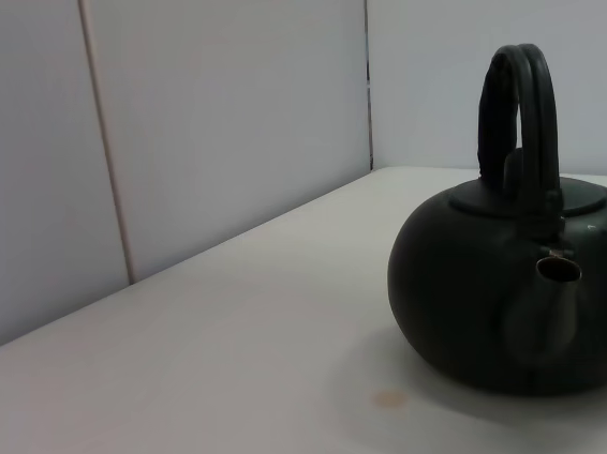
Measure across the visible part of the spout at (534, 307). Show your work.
True span ≈ 2.7 cm
Endpoints: (512, 297), (576, 326)
Apparent span = sqrt((576 - 512)^2 + (326 - 297)^2) = 70 px
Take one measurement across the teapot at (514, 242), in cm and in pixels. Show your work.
True span ≈ 11.4 cm
Endpoints: (396, 322), (599, 186)
Apparent span = sqrt((599 - 396)^2 + (322 - 186)^2) = 244 px
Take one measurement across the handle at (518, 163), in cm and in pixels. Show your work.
True span ≈ 8.1 cm
Endpoints: (510, 46), (524, 232)
Apparent span = sqrt((524 - 510)^2 + (232 - 46)^2) = 187 px
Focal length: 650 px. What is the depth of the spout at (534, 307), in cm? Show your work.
Distance = focal length * true span / apparent span = 650 * 2.7 / 70 = 25.1 cm
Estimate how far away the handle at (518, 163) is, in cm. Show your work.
Distance = focal length * true span / apparent span = 650 * 8.1 / 187 = 28.2 cm
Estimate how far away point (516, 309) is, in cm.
26.0
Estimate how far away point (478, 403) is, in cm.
30.8
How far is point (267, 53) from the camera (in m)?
0.604
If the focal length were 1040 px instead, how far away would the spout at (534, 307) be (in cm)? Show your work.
Distance = focal length * true span / apparent span = 1040 * 2.7 / 70 = 40.1 cm
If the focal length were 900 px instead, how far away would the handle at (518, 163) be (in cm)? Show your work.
Distance = focal length * true span / apparent span = 900 * 8.1 / 187 = 39.0 cm
